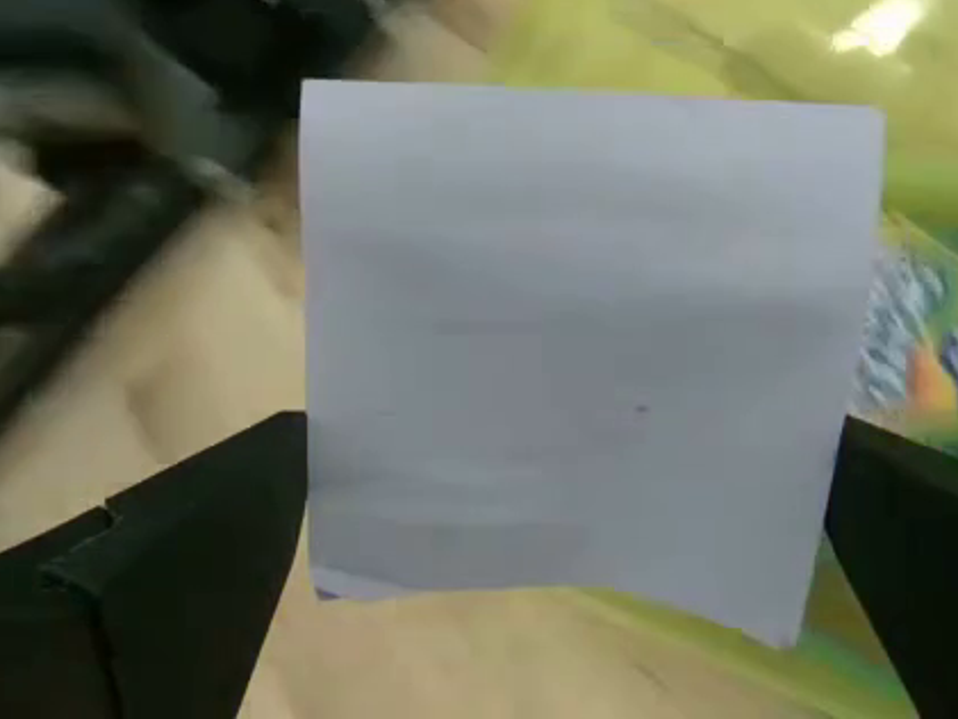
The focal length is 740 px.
[request] Give the two-axis move, ignoring depth, that centers the gripper on the translucent yellow-green plastic box at pixel 613,35. In millimetres, please. Answer in JSON. Use signs: + is left and up.
[reply] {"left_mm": -37, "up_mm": 57}
[request] In the approach direction, what's the distance between the fingertips and the translucent yellow-green plastic box at pixel 613,35, in millimetres? Answer in JSON.
[reply] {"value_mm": 230}
